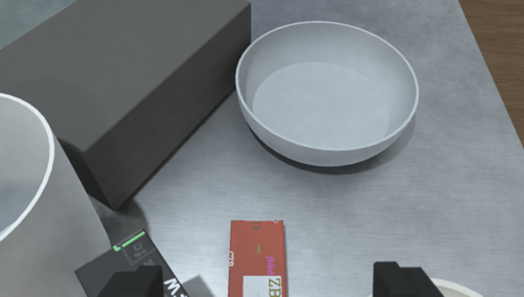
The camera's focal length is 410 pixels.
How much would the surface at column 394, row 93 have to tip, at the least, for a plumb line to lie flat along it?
27°

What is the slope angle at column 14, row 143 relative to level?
87°

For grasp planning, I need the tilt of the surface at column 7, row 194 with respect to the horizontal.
86°

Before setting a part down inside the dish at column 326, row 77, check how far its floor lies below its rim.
0.034 m

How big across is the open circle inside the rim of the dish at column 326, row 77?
0.131 m

